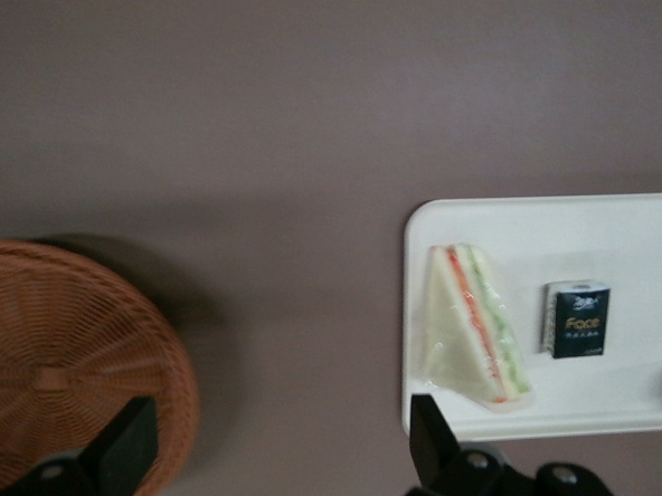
Depth estimate for the reddish-brown wicker basket @ <71, 362>, please. [meters]
Answer: 0.429 m
Depth estimate for the sandwich @ <479, 322>, please. [meters]
Answer: 0.385 m
Depth estimate for the cream tray @ <606, 221>, please. [meters]
Answer: 0.418 m
Depth estimate for the spot at <413, 24>, please. [meters]
Answer: 0.374 m
